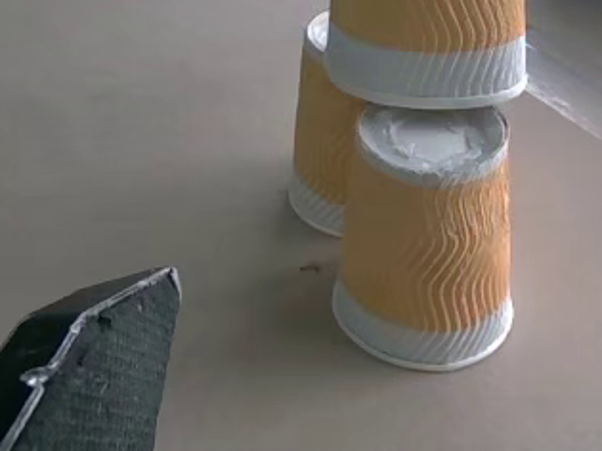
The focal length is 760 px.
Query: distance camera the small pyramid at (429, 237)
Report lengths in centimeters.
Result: The z-distance from the camera to the small pyramid at (429, 237) is 25 cm.
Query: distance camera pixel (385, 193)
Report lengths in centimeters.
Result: The z-distance from the camera to pixel (385, 193) is 25 cm.
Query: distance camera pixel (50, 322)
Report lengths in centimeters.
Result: The z-distance from the camera to pixel (50, 322) is 8 cm.
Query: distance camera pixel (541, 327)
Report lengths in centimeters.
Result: The z-distance from the camera to pixel (541, 327) is 28 cm.
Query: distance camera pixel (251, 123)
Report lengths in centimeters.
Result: The z-distance from the camera to pixel (251, 123) is 40 cm.
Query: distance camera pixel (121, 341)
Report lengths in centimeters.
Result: The z-distance from the camera to pixel (121, 341) is 8 cm.
